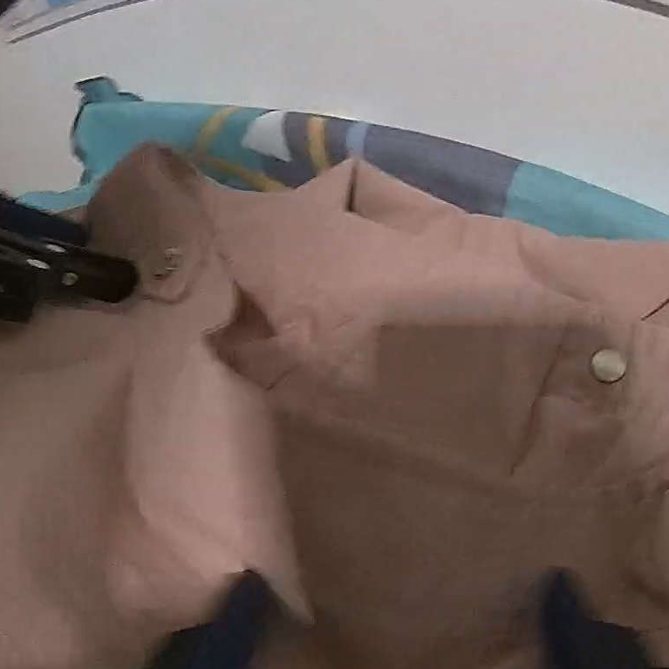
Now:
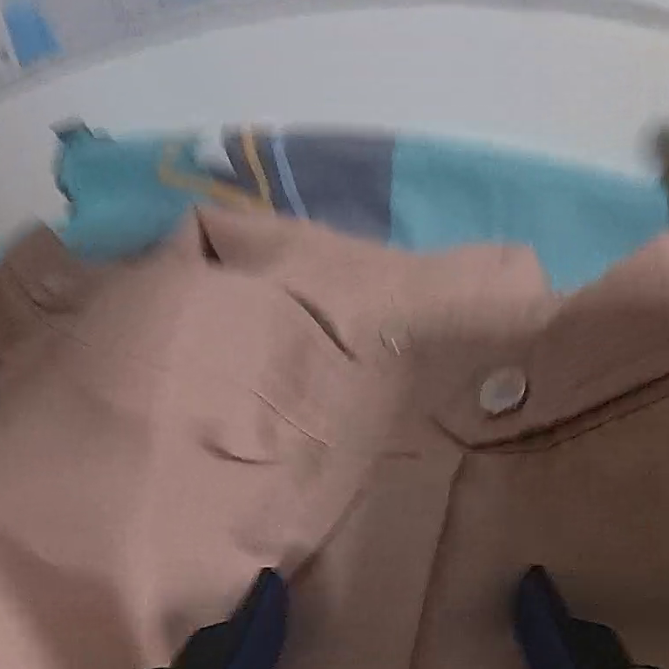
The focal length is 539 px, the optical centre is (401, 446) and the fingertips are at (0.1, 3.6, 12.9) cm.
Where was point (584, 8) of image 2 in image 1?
out of view
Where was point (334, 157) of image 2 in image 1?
[432, 169]
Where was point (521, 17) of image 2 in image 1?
out of view
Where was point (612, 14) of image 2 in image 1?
out of view
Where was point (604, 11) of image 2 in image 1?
out of view
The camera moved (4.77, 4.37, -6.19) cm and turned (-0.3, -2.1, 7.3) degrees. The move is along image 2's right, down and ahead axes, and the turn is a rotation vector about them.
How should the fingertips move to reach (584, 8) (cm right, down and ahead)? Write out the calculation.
In image 1: out of view, so can't triangulate
Depth ~ 18.2 cm
Right of the camera ~ 8.8 cm
Down from the camera ~ -20.9 cm
Offset = (right, down, depth) - fingertips = (8.8, -20.9, 18.2) - (0.1, 3.6, 12.9) = (8.7, -24.5, 5.3) cm
Between the fingers? no
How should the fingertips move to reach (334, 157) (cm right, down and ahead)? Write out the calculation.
In image 1: (432, 169)
Lens distortion: too large to triangulate
Depth ~ 28.4 cm
Right of the camera ~ -4.0 cm
Down from the camera ~ -17.1 cm
Offset = (right, down, depth) - fingertips = (-4.0, -17.1, 28.4) - (0.1, 3.6, 12.9) = (-4.1, -20.7, 15.5) cm
Between the fingers? no
